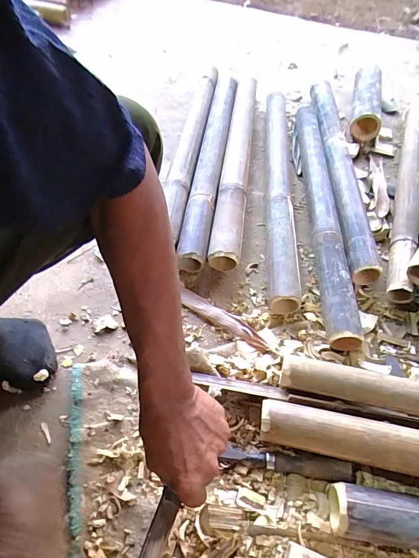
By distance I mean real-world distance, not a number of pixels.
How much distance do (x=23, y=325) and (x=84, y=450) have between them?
0.218 m

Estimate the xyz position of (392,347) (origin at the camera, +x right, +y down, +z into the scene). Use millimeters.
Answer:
(302, 112, 588)

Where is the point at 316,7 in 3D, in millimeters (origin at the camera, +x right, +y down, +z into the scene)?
(554, -1409, 1845)

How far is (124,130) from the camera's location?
0.289 metres

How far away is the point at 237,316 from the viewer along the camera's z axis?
0.611 meters

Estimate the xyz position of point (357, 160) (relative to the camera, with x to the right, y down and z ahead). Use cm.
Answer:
(35.6, -28.6, 85.6)

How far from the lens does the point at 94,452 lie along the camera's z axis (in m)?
0.489

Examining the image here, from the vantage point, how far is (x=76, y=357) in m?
0.566

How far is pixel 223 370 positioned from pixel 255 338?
0.075 metres

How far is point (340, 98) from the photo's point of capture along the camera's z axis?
103.7 cm

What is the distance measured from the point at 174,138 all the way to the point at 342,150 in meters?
0.402

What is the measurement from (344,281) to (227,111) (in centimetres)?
52.3

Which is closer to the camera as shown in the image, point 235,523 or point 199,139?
point 235,523

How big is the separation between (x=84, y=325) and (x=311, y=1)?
83.39 inches

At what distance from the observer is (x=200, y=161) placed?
771 millimetres

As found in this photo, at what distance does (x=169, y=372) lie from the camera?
36.7 centimetres

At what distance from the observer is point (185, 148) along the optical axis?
768mm

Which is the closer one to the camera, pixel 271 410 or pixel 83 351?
pixel 271 410

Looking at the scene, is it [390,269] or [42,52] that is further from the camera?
[390,269]

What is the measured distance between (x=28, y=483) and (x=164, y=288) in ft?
0.625

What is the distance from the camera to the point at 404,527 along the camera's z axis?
1.337 feet

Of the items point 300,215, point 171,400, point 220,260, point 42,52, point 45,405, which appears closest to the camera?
point 42,52

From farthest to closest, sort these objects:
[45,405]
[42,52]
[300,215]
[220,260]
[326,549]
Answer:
1. [300,215]
2. [220,260]
3. [45,405]
4. [326,549]
5. [42,52]
